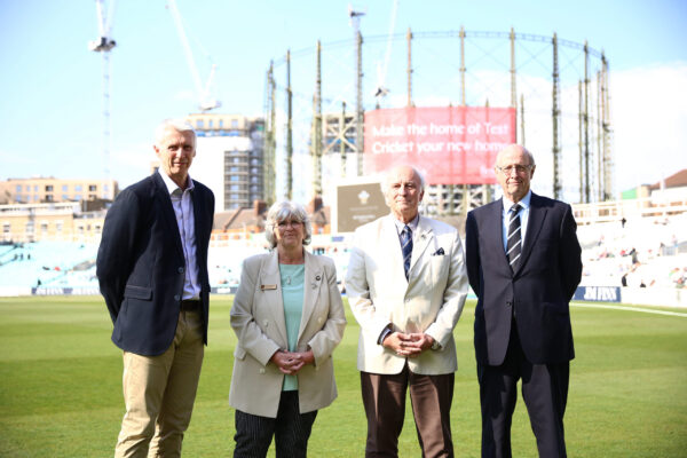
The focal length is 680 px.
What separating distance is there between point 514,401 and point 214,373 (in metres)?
5.86

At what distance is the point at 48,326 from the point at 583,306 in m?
15.4

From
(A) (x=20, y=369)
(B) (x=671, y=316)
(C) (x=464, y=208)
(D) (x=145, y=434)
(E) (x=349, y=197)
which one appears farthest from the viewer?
(C) (x=464, y=208)

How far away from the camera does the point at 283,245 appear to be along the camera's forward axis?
3.92 metres

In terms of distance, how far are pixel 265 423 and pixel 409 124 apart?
3548cm

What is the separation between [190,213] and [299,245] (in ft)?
2.19

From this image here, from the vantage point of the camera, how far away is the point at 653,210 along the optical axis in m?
31.6

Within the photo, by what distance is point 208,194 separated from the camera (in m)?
4.20

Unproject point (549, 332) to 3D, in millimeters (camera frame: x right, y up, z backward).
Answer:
(1192, -601, -3932)

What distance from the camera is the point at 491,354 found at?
3965mm

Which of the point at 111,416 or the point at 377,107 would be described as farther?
the point at 377,107

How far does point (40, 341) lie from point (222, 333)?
3631mm

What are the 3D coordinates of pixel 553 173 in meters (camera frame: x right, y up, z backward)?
(13.57, 3.59, -43.78)

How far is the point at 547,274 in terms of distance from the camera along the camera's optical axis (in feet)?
13.1

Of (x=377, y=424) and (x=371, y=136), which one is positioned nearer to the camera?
(x=377, y=424)

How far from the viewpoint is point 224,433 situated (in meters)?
5.90

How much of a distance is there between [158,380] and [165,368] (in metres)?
0.08

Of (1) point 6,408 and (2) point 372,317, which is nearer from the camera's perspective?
(2) point 372,317

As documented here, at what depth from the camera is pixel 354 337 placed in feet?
45.1

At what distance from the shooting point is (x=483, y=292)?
407cm

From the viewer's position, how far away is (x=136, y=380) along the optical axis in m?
3.65

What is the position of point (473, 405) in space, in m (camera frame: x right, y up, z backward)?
(1.33, -1.81, -6.95)

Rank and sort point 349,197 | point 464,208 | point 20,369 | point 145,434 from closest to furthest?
point 145,434
point 20,369
point 349,197
point 464,208
